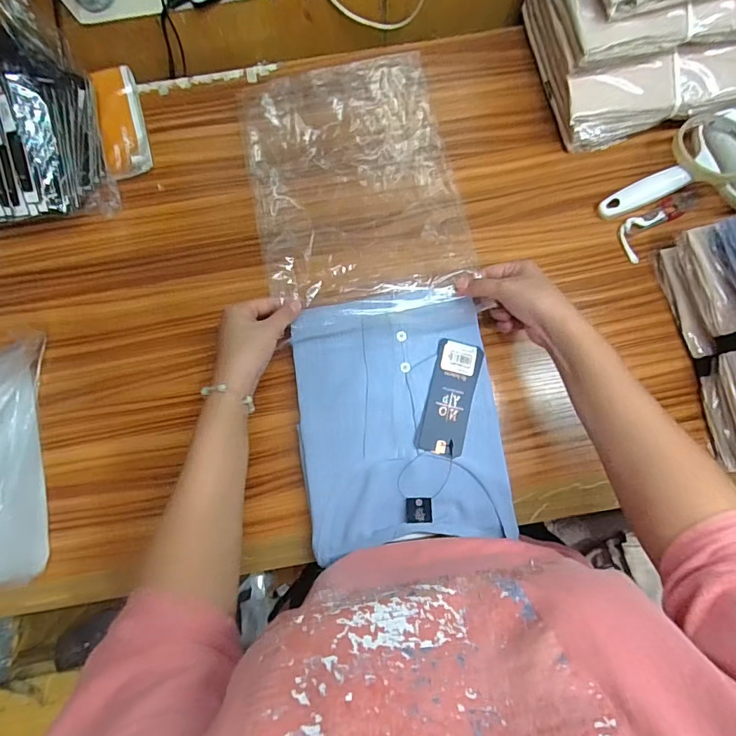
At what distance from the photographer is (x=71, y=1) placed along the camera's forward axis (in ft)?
1.69

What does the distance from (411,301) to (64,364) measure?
40.6 cm

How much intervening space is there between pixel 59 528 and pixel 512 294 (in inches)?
20.92

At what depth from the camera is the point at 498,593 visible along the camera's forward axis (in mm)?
261

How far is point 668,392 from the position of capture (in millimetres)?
542

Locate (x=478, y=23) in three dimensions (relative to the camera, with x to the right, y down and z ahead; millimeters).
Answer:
(144, -450, 607)

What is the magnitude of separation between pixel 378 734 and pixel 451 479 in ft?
0.97

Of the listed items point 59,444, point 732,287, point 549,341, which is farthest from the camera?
point 59,444

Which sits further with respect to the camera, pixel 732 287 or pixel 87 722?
pixel 732 287

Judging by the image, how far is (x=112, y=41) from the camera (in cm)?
56.4

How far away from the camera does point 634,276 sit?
0.55 m

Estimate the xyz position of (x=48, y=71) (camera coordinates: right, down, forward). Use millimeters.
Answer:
(-351, -325, 509)

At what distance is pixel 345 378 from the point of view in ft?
1.64

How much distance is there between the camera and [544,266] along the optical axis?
549mm

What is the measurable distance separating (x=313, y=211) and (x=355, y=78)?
0.580 ft

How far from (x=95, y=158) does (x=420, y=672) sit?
614 mm

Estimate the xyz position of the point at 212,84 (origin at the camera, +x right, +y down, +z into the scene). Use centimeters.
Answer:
(-20.0, -36.4, 59.7)

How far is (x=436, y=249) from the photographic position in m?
0.50

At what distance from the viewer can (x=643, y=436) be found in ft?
1.18

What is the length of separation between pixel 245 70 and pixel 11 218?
333 mm

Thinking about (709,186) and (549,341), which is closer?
(549,341)

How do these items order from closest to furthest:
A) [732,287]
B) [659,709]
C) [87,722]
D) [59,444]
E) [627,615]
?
[659,709] < [627,615] < [87,722] < [732,287] < [59,444]

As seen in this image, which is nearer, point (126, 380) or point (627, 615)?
point (627, 615)
